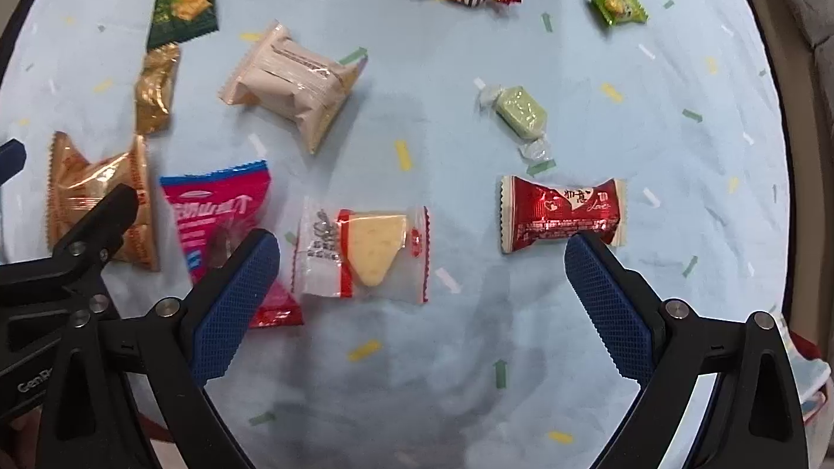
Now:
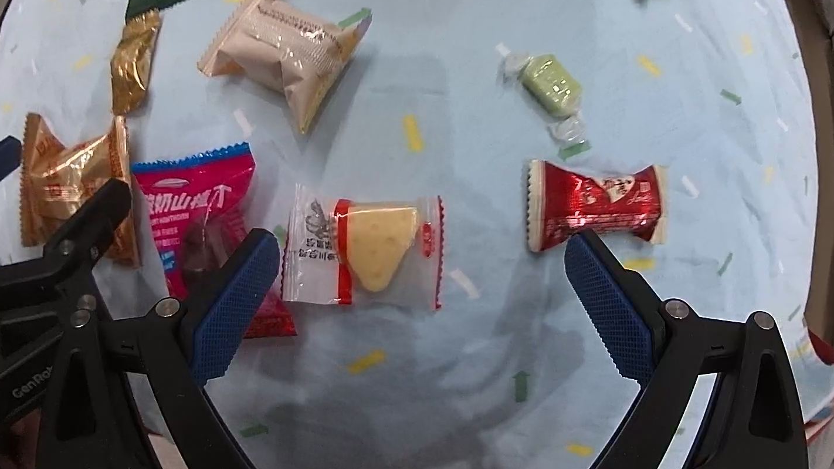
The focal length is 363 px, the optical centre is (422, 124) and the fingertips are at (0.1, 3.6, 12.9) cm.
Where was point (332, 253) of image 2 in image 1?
[335, 254]
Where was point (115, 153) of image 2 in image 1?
[136, 168]
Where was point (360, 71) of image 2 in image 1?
[359, 102]
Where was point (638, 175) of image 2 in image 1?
[598, 187]
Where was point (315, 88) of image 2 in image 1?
[322, 117]
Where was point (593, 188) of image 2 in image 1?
[556, 198]
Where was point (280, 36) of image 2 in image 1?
[291, 72]
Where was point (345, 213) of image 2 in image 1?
[347, 220]
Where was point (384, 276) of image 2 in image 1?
[379, 273]
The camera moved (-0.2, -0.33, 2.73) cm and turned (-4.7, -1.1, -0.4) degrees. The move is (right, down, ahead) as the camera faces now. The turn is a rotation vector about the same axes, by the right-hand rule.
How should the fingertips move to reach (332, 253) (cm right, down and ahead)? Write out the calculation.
Same point in image 1: (335, 254)
Lens distortion: small
Corrected for the turn = (335, 254) rotated by (4.7, 1.1, 0.4) degrees = (344, 220)
Shift in y = 220 − 253 = -33 px
Pixels from centre = 220 − 124 = 96 px
Depth = (focal length × move down − pixels from centre × move ahead) / shift = (363 × (-0.33) − 96 × 2.73) / (-33) = (-119.79 − 262.08) / (-33) = -381.87 / (-33) = 11.6 cm
Right of the camera ≈ -3.1 cm
Down from the camera ≈ 4.4 cm
From the fingertips = (right, down, depth) − fingertips = (-3.1, 4.4, 11.6) − (0.1, 3.6, 12.9) = (-3.2, 0.8, -1.3) cm
Between the fingers? maybe
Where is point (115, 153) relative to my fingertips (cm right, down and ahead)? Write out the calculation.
Same point in image 1: (136, 168)
Lens distortion: too large to triangulate
Depth ≈ 11.6 cm
Right of the camera ≈ -13.5 cm
Down from the camera ≈ 1.3 cm
From the fingertips = (right, down, depth) − fingertips = (-13.5, 1.3, 11.6) − (0.1, 3.6, 12.9) = (-13.6, -2.3, -1.3) cm
Between the fingers? no
